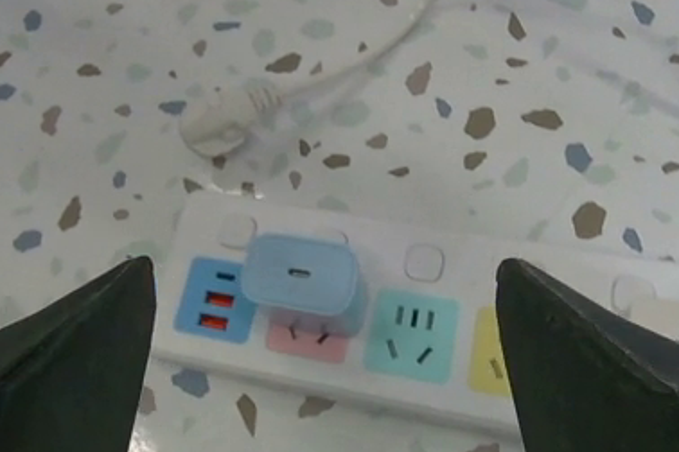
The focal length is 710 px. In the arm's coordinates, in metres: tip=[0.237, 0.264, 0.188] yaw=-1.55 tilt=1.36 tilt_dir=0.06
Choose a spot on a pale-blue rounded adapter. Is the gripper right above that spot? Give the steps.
Pale-blue rounded adapter: at (302, 271)
Where the gripper would land: (391, 405)
Gap right in the image ≈ -0.026 m
Gap up in the image ≈ 0.040 m
Image right, in the arm's axes = (cos(yaw), sin(yaw)) = (cos(-1.55), sin(-1.55)) = (0.021, -1.000)
Image up, in the arm's axes = (-sin(yaw), cos(yaw)) = (1.000, 0.021)
Move = gap right × image right + gap up × image up = -0.026 × (0.021, -1.000) + 0.040 × (1.000, 0.021) = (0.039, 0.027) m
New position = tip + move = (0.237, 0.264) + (0.039, 0.027) = (0.276, 0.291) m
Length of the move = √(0.039² + 0.027²) = 0.047 m
Lined up (within 0.02 m)? 0.047 ≥ 0.02, so no
